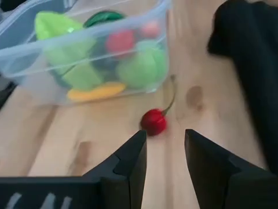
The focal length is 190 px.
the black cloth at pixel (275, 76) position wrt fingertips ... Right by 9.0 centimeters, up by 2.5 centimeters, forward by 5.4 centimeters
gripper tip distance to the tub at pixel (14, 55) ... 13.0 centimeters
the red cherry at pixel (154, 121) lateral offset from the gripper axis ... Left by 0.8 centimeters
forward end effector travel left to the red cherry at pixel (154, 121) ... 4.5 centimeters
